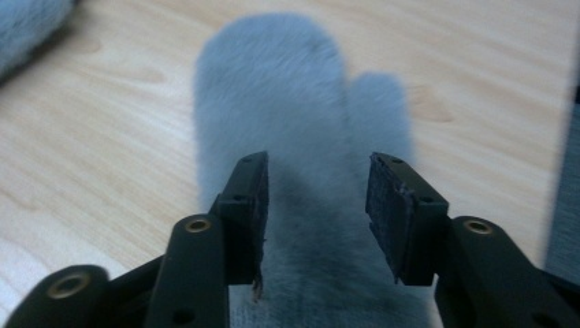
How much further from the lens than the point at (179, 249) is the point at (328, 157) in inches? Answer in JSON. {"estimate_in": 2.7}
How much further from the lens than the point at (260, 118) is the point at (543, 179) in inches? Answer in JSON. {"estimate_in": 1.0}
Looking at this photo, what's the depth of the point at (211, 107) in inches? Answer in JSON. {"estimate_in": 6.6}
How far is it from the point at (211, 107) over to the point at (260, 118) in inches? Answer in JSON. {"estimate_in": 1.8}
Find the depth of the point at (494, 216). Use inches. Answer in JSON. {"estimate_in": 6.1}
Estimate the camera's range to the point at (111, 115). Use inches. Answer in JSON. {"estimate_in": 6.7}
